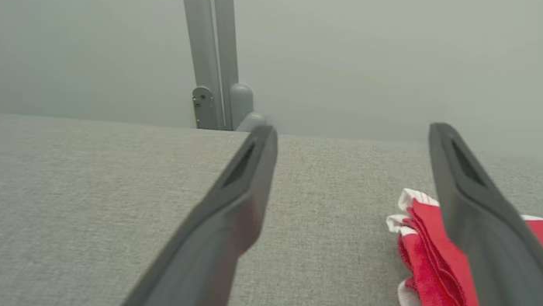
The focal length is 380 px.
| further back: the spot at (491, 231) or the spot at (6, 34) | The spot at (6, 34). |
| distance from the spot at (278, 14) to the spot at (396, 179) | 0.29 m. |
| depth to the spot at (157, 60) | 0.56 m. |
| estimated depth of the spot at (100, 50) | 0.56 m. |
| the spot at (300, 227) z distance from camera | 0.28 m. |
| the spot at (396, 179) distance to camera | 0.32 m. |
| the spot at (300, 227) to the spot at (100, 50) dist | 0.43 m. |
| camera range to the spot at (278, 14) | 0.50 m. |
